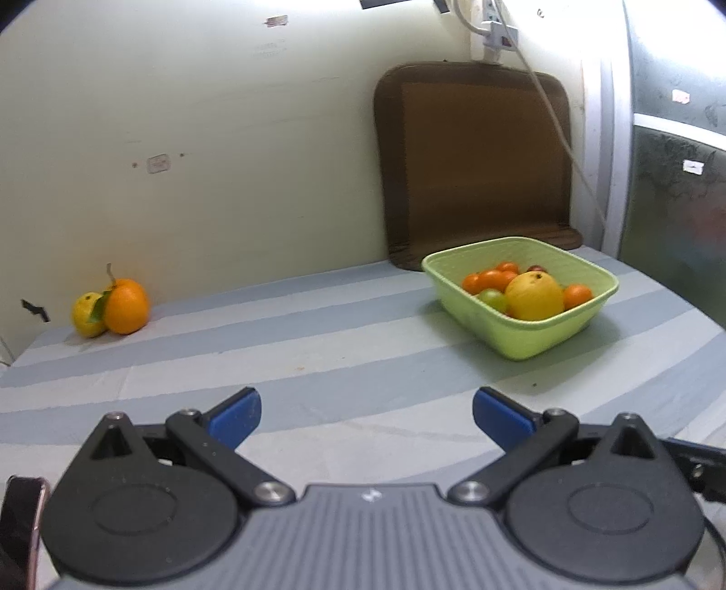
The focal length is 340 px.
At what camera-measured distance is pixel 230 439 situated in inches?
3.88

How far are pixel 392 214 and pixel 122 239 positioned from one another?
1.440ft

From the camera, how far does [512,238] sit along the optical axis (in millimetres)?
419

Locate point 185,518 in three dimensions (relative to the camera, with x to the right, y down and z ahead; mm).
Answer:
(-34, 38, 47)

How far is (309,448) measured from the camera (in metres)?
0.235

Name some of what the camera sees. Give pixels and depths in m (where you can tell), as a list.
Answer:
- light green basket (536, 338): 0.264 m
- white cable (558, 132)
- brown woven mat (477, 159): 0.481 m
- striped cloth (340, 359): 0.326 m
- large yellow fruit (533, 297): 0.290 m
- small yellow fruit (85, 316): 0.378 m

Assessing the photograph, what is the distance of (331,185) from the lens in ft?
1.561

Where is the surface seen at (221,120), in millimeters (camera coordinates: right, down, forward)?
(-210, -268, 386)

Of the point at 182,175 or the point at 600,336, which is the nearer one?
the point at 600,336

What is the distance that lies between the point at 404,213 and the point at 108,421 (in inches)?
19.26

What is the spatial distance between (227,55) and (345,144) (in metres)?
0.229

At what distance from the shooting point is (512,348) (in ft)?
0.914

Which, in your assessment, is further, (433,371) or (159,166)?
(159,166)

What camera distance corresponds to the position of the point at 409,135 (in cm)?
44.0

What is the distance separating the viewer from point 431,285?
0.449 m

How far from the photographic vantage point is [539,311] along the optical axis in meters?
0.288

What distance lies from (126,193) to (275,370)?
1.228 feet

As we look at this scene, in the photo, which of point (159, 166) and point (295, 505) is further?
point (159, 166)
